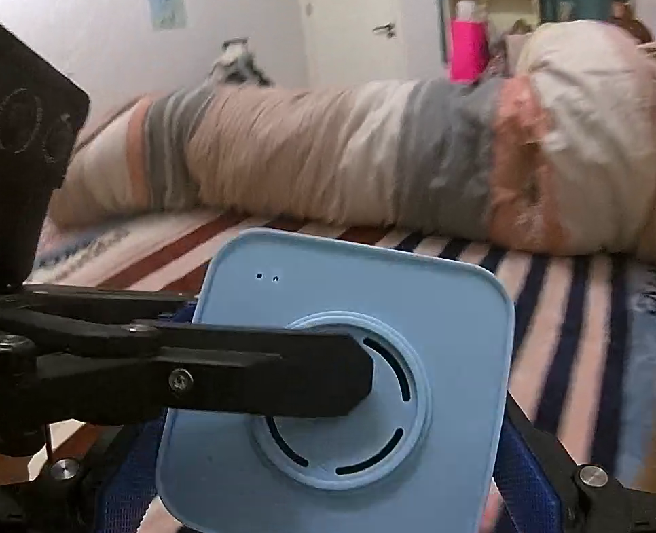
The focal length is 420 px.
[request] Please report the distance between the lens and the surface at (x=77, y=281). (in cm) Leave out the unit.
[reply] 65.5
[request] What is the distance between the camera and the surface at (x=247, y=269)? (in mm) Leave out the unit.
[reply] 102
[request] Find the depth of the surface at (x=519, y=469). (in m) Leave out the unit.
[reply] 0.083
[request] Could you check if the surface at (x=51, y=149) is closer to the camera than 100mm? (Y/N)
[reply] N
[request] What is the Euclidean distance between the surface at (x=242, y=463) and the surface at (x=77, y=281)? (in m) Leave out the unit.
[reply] 0.710
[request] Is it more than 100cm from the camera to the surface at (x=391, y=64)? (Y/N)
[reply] Y
